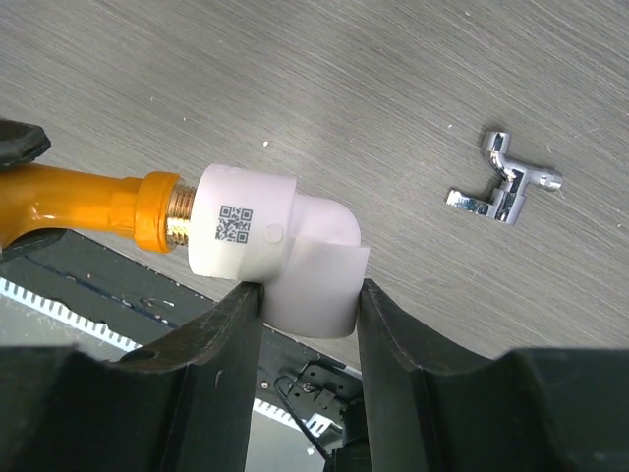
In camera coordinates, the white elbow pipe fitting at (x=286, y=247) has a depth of 116 mm.
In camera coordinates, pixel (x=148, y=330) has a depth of 461 mm.
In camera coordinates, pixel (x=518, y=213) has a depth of 356 mm.
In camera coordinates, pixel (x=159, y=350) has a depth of 73 mm.
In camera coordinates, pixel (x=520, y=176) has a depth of 345 mm.
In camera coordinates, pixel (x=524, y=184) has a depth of 348 mm.
